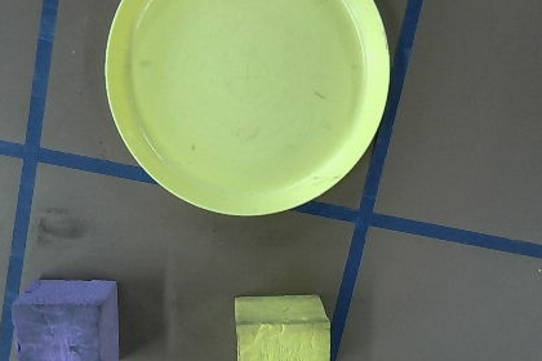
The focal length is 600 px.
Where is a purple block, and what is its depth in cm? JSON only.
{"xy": [66, 322], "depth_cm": 37.6}
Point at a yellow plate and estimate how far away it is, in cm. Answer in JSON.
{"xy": [247, 54], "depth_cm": 40.1}
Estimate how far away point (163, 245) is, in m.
0.427
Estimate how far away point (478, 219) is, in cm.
43.0
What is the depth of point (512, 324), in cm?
44.6
